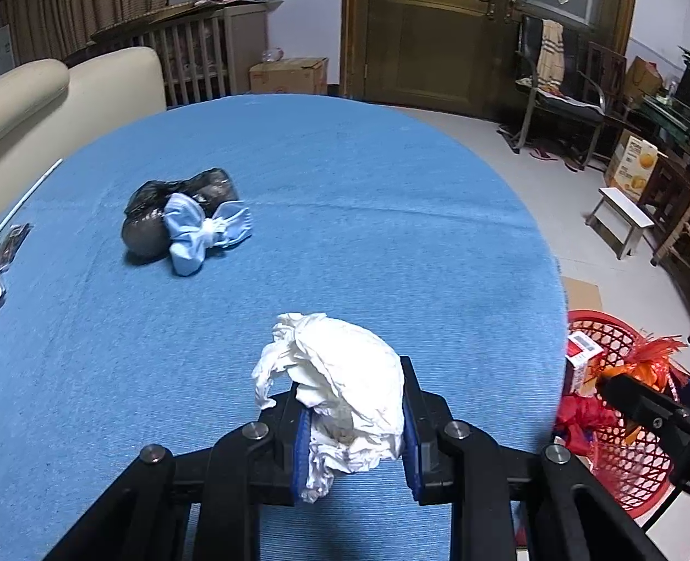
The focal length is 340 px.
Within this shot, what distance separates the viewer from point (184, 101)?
5.891 feet

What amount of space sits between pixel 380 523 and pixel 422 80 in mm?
2664

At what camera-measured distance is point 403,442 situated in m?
0.082

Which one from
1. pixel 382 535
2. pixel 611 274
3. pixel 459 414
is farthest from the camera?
pixel 611 274

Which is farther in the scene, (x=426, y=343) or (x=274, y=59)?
(x=274, y=59)

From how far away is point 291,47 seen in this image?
205.1 centimetres

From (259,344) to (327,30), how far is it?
251.0 cm

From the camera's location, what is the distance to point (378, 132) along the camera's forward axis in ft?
1.598

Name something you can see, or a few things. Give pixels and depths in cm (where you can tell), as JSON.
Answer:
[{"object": "cream sofa", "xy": [20, 112]}, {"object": "small stool", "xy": [620, 216], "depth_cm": 117.3}, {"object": "blue table", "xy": [295, 243], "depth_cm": 30.2}, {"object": "chair", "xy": [552, 99], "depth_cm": 150.4}, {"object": "crumpled white tissue", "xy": [345, 387], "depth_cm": 8.4}]

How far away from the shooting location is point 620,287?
3.599 feet

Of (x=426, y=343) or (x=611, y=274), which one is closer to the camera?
(x=426, y=343)

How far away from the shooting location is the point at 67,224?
1.095 feet

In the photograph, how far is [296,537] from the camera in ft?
0.472

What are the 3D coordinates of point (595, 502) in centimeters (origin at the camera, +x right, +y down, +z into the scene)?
(5.1, 4.6, 4.3)

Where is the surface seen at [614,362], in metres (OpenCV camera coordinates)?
(0.336, 0.102, 0.314)

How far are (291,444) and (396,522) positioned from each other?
0.129 meters

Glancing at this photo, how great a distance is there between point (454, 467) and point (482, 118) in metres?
2.793

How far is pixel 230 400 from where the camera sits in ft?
0.658
